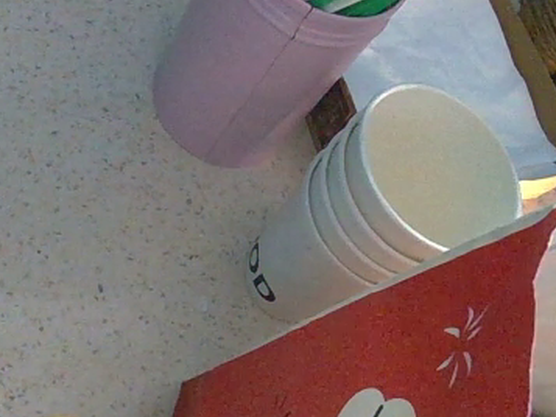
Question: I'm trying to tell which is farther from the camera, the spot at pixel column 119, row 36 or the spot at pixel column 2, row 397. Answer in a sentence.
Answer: That would be the spot at pixel column 119, row 36.

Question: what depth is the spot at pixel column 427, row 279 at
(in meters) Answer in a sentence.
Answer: The spot at pixel column 427, row 279 sits about 0.167 m away.

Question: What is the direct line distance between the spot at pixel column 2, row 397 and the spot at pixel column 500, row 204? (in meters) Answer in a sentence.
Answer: That's roughly 0.268 m.

